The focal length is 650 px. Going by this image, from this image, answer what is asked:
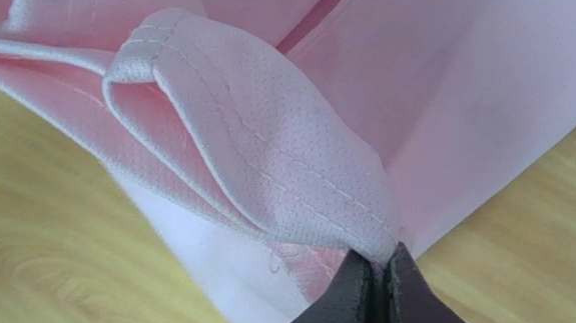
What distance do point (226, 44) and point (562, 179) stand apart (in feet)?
0.495

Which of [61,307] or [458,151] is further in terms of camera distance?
[61,307]

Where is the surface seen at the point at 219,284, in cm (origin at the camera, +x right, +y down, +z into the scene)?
(-2.8, 5.2, 28.0)

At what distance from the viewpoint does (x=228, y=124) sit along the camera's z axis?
14.1 cm

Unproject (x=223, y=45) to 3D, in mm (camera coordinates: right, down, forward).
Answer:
(-13, -24, 138)

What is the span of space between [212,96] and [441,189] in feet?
0.429

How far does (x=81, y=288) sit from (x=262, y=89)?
213 mm

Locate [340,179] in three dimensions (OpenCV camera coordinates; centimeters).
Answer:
(1.2, 0.4, 13.8)

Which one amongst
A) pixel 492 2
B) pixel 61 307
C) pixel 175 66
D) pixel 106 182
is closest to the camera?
pixel 175 66

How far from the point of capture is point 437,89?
0.237m

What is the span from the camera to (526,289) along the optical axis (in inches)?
9.56

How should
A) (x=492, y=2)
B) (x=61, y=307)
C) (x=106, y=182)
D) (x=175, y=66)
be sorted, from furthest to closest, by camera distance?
1. (x=61, y=307)
2. (x=106, y=182)
3. (x=492, y=2)
4. (x=175, y=66)

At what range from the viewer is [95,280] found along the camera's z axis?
0.314m

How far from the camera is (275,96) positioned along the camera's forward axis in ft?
0.459

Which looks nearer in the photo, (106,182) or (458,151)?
(458,151)

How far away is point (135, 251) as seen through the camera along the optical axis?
11.94 inches

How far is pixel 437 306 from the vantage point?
9.9 centimetres

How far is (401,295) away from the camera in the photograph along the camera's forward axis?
10.3 cm

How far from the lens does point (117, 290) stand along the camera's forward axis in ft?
1.020

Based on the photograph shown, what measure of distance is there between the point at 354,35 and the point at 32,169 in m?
0.165

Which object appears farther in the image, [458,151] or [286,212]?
[458,151]

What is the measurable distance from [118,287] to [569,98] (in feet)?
0.704

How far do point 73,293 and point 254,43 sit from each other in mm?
221
